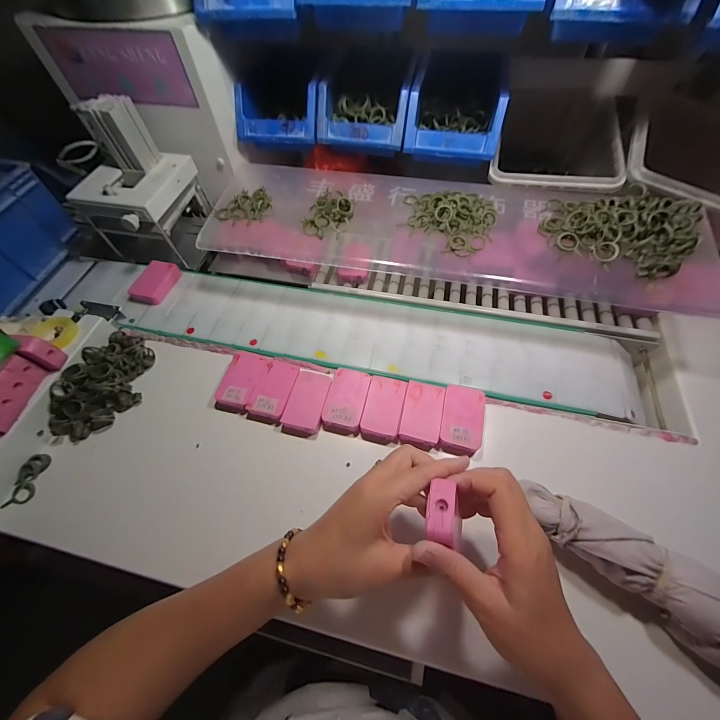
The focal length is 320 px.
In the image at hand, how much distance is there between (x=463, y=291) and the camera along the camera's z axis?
0.48 meters

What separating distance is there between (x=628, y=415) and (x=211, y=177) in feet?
2.24

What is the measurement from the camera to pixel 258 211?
0.42m

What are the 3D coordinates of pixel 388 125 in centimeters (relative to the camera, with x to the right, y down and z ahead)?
(3.9, -32.3, 43.7)

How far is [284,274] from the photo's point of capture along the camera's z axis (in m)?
0.52

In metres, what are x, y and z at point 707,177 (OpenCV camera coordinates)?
(0.501, -0.263, 0.458)

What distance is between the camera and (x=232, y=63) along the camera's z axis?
16.72 inches

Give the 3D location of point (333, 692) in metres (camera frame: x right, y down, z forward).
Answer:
(-0.025, 0.310, 0.296)

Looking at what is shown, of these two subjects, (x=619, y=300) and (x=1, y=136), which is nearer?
(x=619, y=300)

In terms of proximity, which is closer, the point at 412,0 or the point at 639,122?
the point at 412,0

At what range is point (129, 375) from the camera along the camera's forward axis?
0.41 m

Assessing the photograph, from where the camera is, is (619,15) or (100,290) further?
(100,290)

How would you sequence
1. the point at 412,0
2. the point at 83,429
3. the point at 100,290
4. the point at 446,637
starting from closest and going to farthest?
the point at 446,637
the point at 412,0
the point at 83,429
the point at 100,290

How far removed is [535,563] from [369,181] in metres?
0.47

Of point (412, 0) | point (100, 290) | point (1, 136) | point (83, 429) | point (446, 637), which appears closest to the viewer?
point (446, 637)

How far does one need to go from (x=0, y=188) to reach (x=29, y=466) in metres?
0.39

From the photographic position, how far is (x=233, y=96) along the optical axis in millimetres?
446

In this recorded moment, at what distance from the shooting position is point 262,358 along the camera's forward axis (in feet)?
1.34

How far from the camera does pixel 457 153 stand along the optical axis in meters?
0.43

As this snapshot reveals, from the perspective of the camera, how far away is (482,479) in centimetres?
24.0

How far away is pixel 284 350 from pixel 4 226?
43.7 cm

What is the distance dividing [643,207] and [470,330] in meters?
0.24

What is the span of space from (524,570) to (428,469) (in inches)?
3.35
